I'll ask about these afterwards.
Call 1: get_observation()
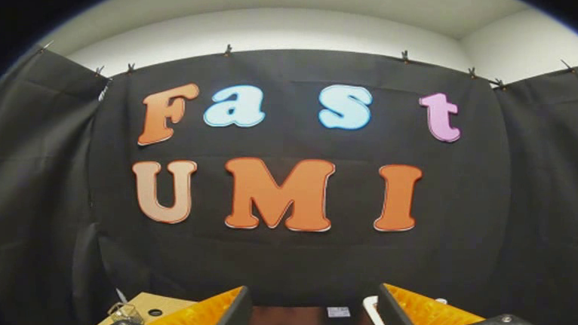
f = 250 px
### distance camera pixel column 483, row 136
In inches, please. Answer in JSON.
{"value_in": 39.0}

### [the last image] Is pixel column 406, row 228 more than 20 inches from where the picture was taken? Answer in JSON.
{"value": true}

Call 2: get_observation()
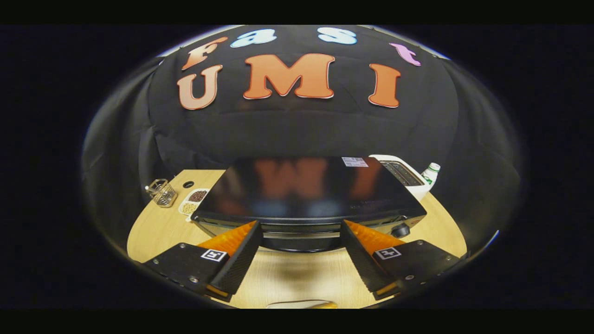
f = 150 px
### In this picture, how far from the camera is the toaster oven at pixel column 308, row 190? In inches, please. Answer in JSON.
{"value_in": 9.9}

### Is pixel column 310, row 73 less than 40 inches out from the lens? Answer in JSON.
{"value": true}

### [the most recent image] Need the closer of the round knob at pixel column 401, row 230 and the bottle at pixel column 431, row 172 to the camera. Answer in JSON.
{"value": "round knob"}

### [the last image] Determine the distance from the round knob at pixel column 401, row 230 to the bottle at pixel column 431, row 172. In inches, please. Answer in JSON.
{"value_in": 13.5}

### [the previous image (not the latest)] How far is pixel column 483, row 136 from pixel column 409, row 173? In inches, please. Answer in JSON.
{"value_in": 21.6}

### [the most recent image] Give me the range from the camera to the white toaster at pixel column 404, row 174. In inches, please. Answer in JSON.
{"value_in": 15.4}

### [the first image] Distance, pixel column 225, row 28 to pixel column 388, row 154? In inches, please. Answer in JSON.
{"value_in": 66.8}

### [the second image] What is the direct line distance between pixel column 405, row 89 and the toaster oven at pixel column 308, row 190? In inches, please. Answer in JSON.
{"value_in": 34.3}

